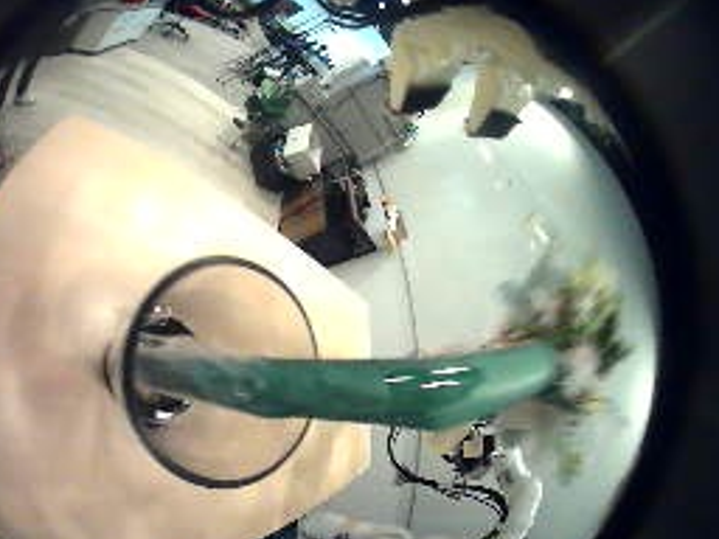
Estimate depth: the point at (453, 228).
~158.7 cm

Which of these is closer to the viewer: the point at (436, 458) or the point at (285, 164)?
the point at (436, 458)

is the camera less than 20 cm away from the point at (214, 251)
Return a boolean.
false

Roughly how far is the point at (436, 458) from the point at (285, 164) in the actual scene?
~235.6 cm

